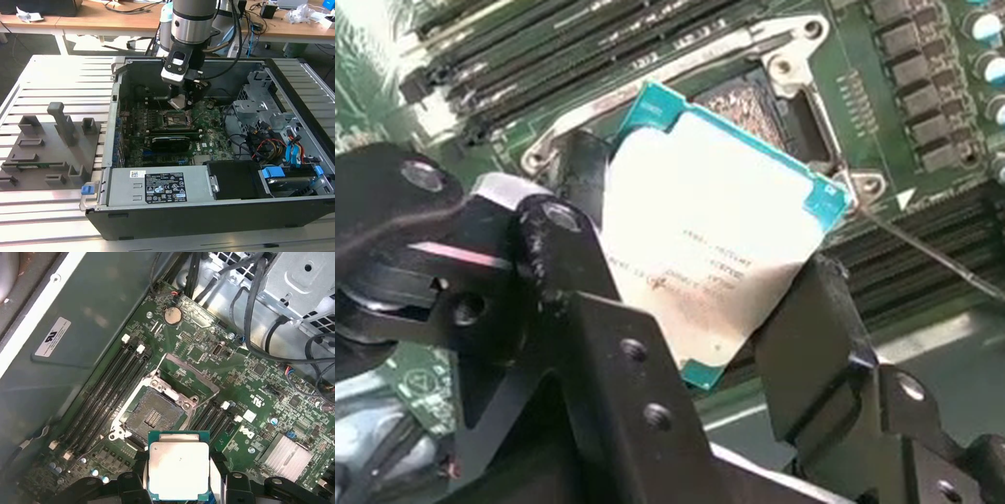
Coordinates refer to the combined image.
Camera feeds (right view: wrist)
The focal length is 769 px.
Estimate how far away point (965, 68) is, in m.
0.23
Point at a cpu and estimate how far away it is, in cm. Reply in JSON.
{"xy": [725, 249], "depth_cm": 14.5}
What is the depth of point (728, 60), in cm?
23.2
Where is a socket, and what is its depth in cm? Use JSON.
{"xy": [756, 105], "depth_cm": 23.7}
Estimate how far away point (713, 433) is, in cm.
29.2
